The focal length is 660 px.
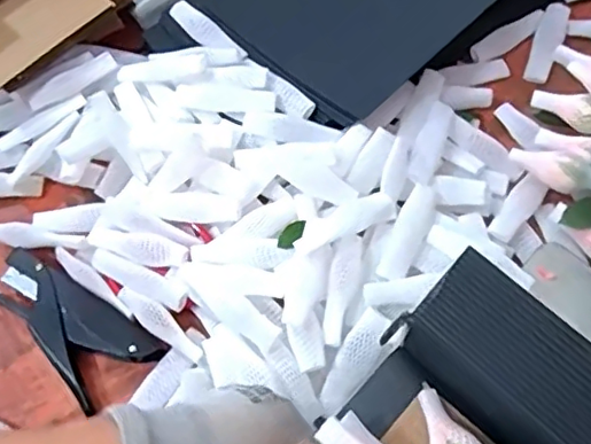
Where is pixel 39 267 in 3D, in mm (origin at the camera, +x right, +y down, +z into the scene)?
(-217, 39, 562)

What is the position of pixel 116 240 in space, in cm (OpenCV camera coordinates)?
(-15.5, 1.5, 57.1)

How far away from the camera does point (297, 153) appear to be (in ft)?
1.840

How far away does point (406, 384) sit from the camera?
1.411ft

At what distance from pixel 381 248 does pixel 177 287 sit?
0.558 feet

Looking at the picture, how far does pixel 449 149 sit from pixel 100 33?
1.256 ft

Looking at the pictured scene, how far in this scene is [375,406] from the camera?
0.429m

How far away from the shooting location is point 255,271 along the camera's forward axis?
0.536 m

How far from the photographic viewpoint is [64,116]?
0.625 m

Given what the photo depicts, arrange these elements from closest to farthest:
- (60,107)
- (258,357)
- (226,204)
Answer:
(258,357)
(226,204)
(60,107)

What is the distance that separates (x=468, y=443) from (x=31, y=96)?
1.641 feet

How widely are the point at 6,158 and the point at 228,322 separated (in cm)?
27.5

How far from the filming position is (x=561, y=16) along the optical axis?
668 millimetres

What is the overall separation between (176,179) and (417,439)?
294 mm

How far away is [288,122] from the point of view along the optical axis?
58.0cm

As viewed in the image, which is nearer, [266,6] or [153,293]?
[153,293]

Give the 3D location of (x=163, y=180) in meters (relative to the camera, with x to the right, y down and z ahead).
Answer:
(-0.116, -0.037, 0.579)

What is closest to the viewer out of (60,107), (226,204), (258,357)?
(258,357)

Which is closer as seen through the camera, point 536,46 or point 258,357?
point 258,357

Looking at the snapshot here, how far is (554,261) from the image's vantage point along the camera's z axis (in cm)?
54.9

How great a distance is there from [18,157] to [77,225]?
9.8cm

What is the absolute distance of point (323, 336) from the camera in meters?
0.504

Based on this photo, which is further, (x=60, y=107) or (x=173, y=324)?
(x=60, y=107)
